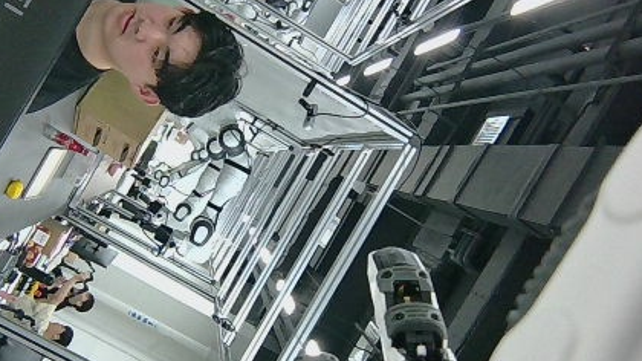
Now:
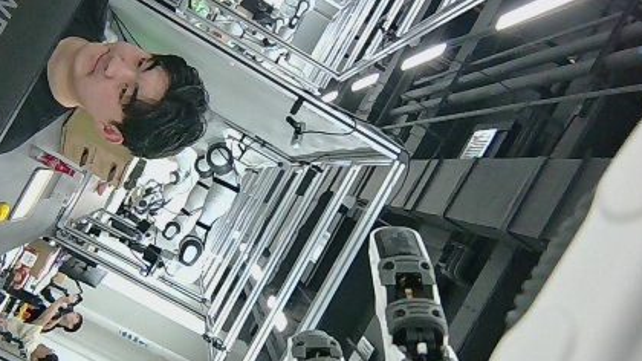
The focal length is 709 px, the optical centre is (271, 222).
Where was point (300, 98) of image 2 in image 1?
[313, 80]
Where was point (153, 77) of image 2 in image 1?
moved
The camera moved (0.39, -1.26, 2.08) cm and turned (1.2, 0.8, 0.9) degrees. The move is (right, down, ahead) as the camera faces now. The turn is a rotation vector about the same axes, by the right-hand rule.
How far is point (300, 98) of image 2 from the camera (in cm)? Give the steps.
In image 1: (313, 80)
Lens distortion: small
Without the rotation = (313, 80) rotated by (-1.2, -0.8, -0.9) degrees = (301, 95)
Shift in y = 95 − 98 = -3 px, too small to triangulate
Depth ≈ 218.6 cm
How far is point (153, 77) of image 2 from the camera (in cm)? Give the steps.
In image 1: it moved, so can't triangulate
Depth ≈ 120.1 cm
